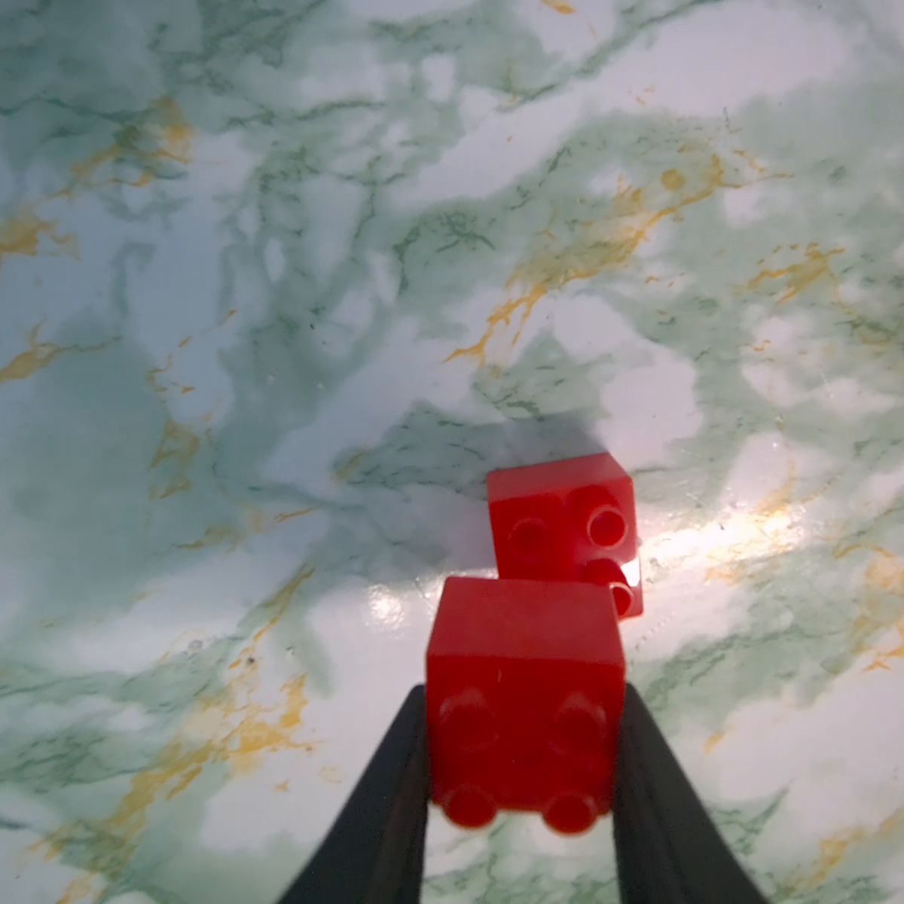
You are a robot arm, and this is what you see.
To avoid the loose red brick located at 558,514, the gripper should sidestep left.
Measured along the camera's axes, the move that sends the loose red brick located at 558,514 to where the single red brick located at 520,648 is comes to 0.3 in left, 0.6 in down and 1.1 in back.
